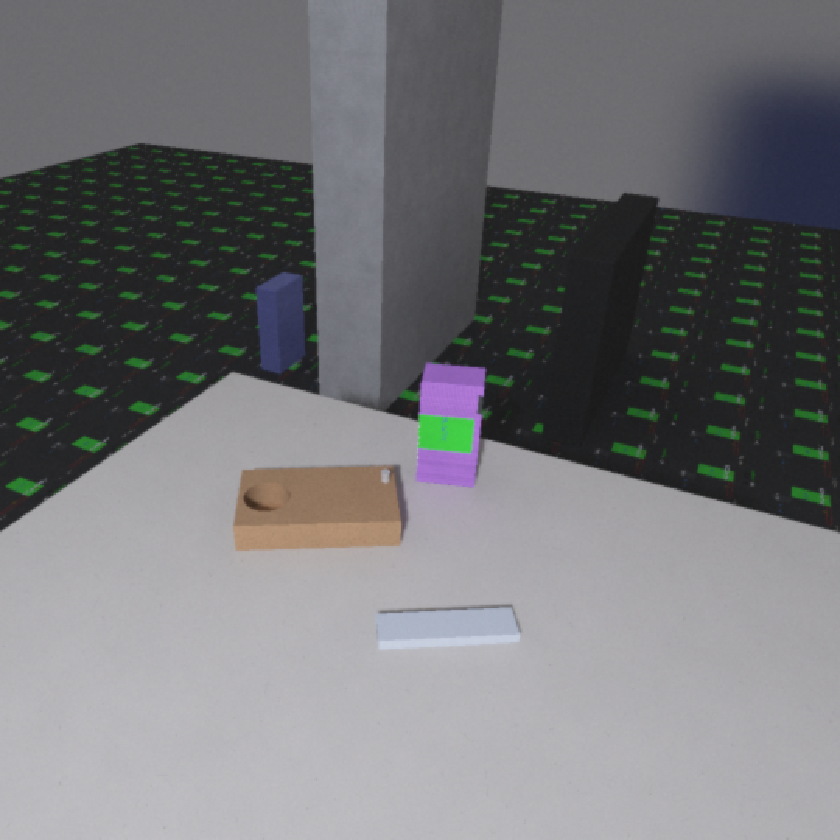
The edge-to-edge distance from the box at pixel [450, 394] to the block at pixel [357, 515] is 2.8 centimeters.
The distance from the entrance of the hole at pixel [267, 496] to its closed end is 2.5 centimeters.
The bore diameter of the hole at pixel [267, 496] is 4.5 centimeters.
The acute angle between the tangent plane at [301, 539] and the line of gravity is 0 deg.
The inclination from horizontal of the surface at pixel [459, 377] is 1 deg.
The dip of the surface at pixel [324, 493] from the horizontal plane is 0 deg.
